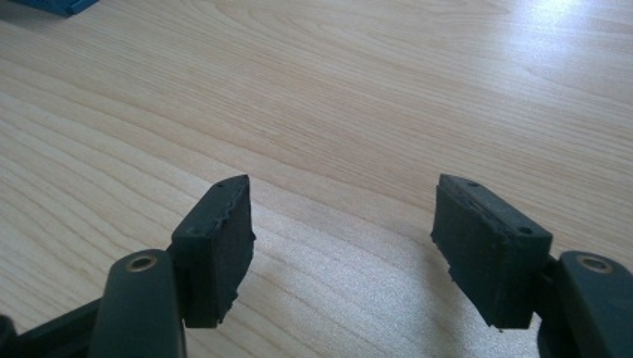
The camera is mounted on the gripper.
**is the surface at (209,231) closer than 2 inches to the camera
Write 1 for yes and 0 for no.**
0

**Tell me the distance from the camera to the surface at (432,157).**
~5.3 inches

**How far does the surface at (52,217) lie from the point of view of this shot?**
~5.4 inches

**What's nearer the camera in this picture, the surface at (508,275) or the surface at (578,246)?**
The surface at (508,275)

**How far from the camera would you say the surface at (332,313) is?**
~4.1 inches

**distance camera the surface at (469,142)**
~5.4 inches

